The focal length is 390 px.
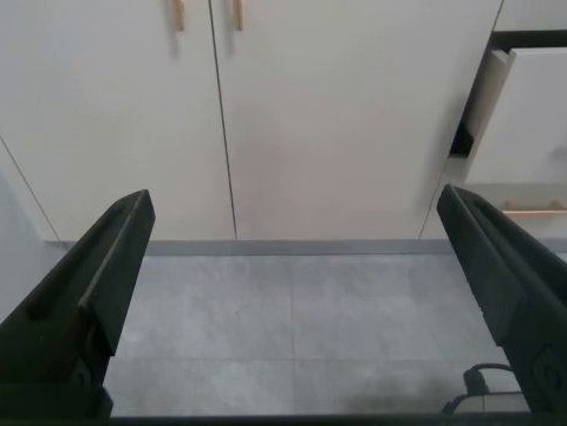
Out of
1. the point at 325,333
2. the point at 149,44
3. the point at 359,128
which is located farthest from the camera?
the point at 325,333

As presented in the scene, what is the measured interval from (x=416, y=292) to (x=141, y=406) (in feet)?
2.176

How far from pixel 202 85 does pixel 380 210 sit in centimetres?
45.3

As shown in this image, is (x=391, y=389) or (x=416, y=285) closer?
(x=391, y=389)

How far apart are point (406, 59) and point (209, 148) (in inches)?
14.45

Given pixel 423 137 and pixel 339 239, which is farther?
pixel 339 239

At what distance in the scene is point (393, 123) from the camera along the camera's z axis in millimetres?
687

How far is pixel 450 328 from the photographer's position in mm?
870

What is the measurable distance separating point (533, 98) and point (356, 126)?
10.99 inches

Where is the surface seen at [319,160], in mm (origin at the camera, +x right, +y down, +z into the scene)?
(70, -102, 739)

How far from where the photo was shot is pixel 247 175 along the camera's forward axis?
0.758m

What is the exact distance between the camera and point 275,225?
86.2cm

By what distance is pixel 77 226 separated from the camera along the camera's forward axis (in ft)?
2.734

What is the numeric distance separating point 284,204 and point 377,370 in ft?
1.314

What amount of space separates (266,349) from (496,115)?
0.630 meters

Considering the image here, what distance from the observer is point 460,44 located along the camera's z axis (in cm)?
59.5

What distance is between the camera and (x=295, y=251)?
1.023 meters

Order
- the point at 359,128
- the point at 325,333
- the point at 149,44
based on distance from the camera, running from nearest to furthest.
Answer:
the point at 149,44, the point at 359,128, the point at 325,333

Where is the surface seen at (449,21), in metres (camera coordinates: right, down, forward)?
(0.246, -0.283, 0.570)

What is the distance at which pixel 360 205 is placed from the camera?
827 mm

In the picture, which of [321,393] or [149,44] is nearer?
[149,44]

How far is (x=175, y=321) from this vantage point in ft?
2.864

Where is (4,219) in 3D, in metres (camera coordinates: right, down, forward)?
(-0.547, 0.013, 0.722)
